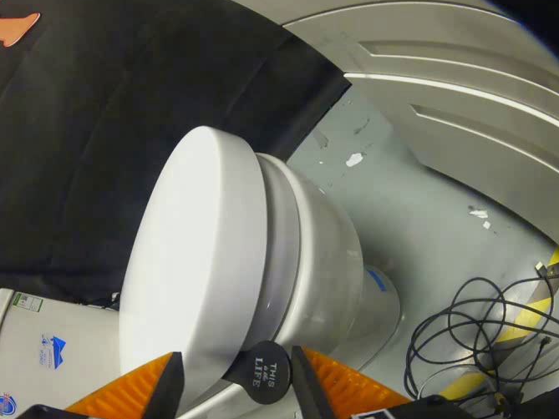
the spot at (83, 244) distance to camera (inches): 36.4
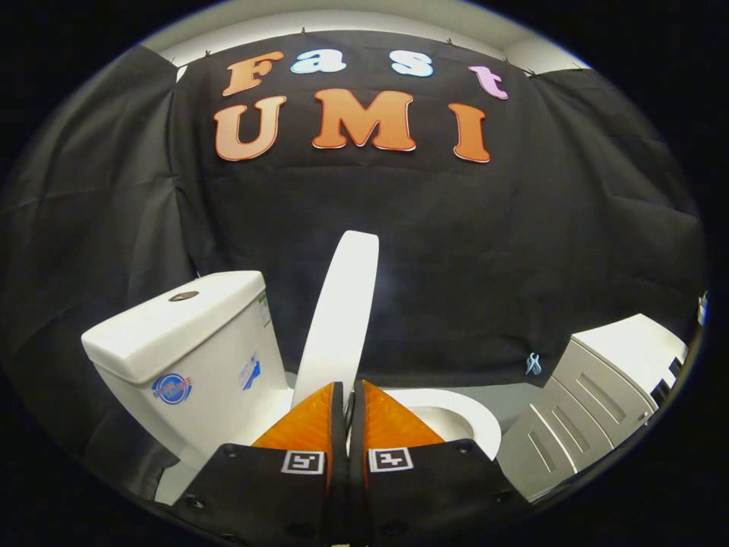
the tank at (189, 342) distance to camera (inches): 8.2
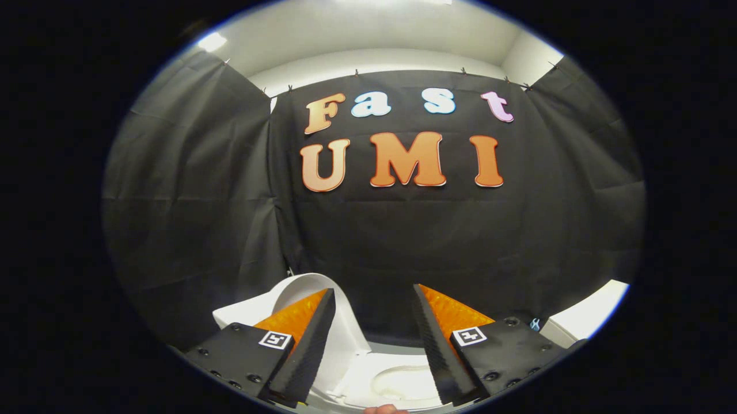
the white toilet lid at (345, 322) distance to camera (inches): 21.6
